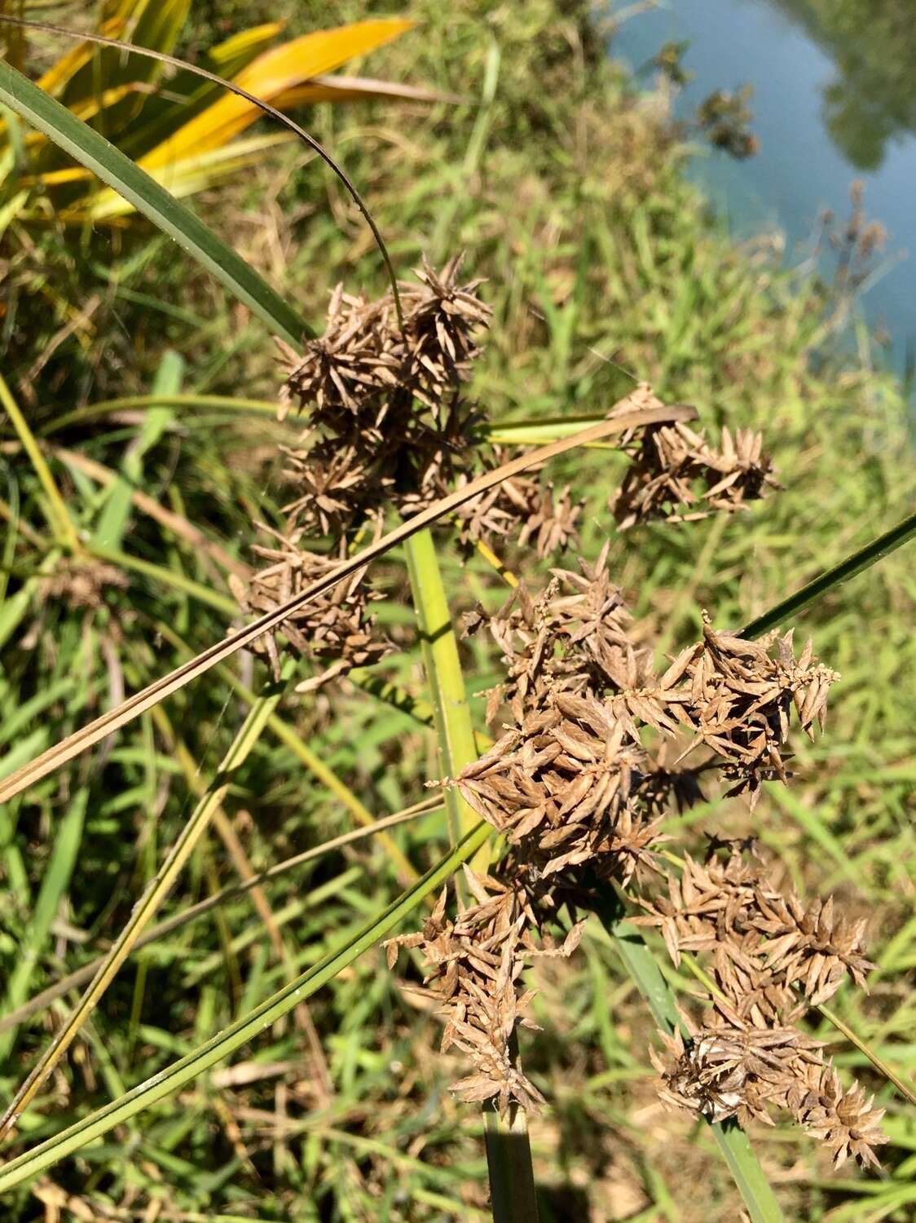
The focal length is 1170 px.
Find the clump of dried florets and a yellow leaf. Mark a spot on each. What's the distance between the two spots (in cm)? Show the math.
Clump of dried florets: pixel (612, 832), depth ≈ 17.8 cm
Yellow leaf: pixel (271, 83), depth ≈ 45.6 cm
Gap in the image plane ≈ 25.8 cm
Depth gap = 45.6 - 17.8 = 27.8 cm
Distance = √(gap in the image plane² + depth gap²) = √(25.8² + 27.8²) = 37.9 cm
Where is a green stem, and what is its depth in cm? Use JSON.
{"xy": [442, 674], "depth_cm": 22.6}
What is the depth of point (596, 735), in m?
0.173
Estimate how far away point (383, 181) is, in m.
0.661
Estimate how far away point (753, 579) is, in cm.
56.3
